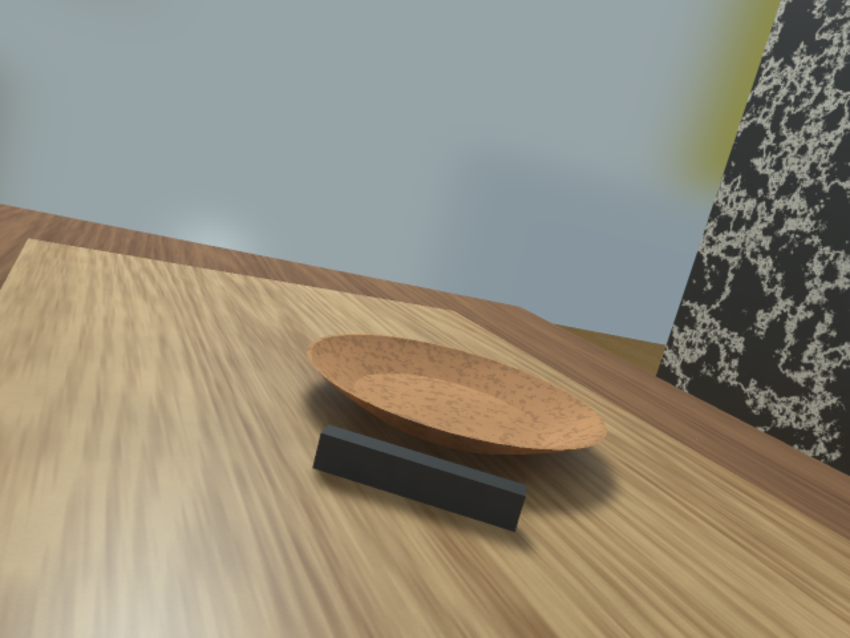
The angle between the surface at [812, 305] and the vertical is 0 degrees.
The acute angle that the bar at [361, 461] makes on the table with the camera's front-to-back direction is 84 degrees.
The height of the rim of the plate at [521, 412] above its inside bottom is 0.013m.
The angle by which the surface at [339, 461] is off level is 90 degrees.
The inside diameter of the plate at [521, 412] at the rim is 0.140m.
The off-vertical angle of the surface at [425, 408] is 90 degrees.
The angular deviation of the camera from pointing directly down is 80 degrees.
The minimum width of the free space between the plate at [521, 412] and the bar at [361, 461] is 0.016m.
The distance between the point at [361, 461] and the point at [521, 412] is 0.136m.
